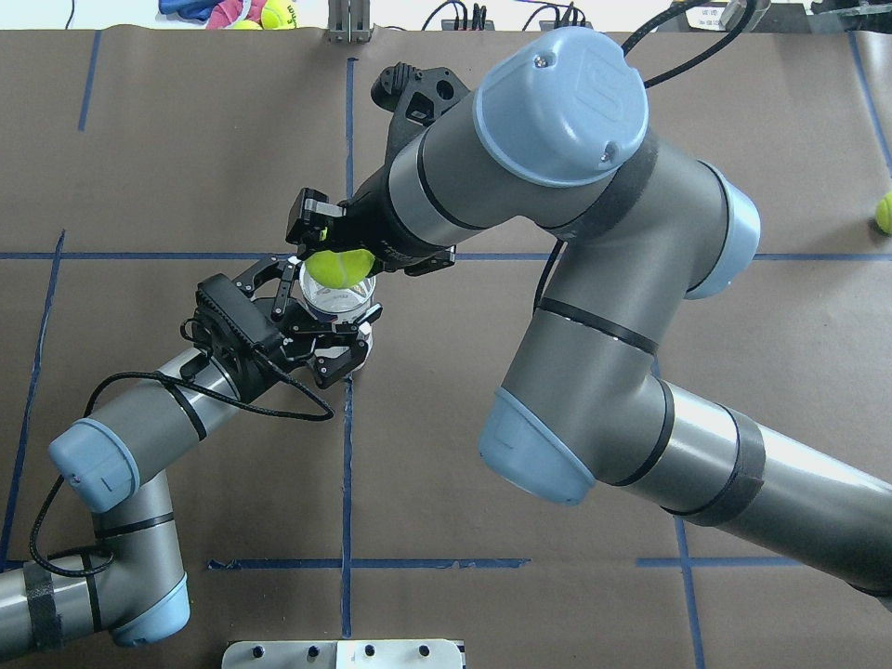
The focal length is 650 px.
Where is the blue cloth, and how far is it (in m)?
(202, 10), 1.167 m
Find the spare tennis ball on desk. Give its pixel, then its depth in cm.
(276, 14), 111.4 cm
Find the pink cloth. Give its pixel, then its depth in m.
(225, 14), 1.163 m
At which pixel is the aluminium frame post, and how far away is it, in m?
(348, 20), 0.992 m
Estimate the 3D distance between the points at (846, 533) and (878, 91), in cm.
92.6
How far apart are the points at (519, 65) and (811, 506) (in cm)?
32.3
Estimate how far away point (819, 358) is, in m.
0.852
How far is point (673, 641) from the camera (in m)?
0.727
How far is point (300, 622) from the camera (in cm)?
73.5
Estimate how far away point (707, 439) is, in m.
0.389
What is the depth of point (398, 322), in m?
0.865
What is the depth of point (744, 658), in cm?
72.6
